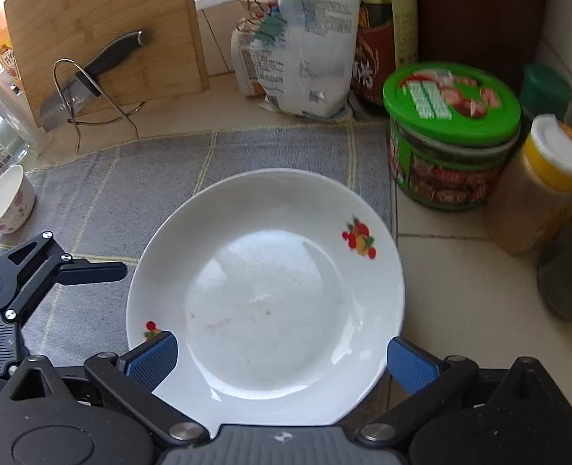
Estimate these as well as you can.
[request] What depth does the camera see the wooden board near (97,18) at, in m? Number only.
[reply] 0.268
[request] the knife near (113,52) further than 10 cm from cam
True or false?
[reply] True.
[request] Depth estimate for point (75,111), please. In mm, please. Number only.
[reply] 367
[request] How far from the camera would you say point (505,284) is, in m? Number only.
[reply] 0.196
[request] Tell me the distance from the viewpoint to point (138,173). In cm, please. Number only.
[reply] 34.2
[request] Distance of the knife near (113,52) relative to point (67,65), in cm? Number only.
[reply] 11.8
